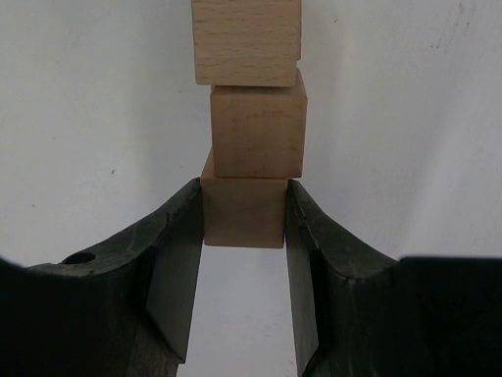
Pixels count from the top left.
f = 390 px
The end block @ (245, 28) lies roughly 6 cm from the fingertips.
